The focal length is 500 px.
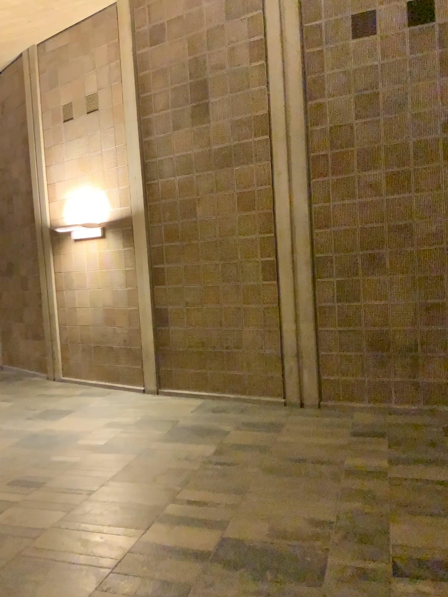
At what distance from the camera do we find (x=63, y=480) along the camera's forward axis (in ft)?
11.9

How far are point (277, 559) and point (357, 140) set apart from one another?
3.81 metres

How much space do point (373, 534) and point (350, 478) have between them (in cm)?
70

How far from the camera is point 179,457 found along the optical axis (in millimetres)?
3955

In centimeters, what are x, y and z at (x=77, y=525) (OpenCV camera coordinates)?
(-88, 140, 298)

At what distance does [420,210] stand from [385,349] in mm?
1380

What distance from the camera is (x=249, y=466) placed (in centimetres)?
370

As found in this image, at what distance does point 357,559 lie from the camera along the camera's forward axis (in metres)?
2.48

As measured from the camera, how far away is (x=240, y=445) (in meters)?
4.14

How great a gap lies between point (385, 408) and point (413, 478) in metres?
1.56

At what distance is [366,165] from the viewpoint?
4.80 meters

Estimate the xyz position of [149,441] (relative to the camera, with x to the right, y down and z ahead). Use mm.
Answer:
(-646, 1306, 4344)

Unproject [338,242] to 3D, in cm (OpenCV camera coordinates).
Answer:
(116, -50, 497)

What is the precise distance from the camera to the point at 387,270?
4.80 meters

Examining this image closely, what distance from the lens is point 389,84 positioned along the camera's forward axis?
15.4 feet

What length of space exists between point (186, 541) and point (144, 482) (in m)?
0.85

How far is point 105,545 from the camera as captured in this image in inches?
108
